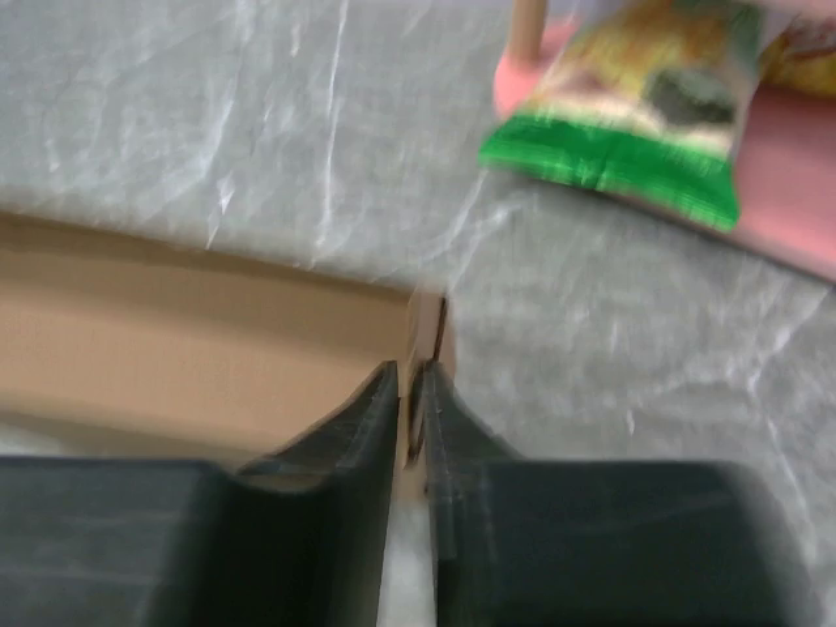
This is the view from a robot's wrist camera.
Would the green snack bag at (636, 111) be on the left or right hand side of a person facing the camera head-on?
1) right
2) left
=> 2
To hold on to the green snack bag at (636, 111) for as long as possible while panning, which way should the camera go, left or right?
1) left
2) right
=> 2
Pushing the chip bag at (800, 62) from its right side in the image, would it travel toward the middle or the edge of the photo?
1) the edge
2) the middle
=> 2
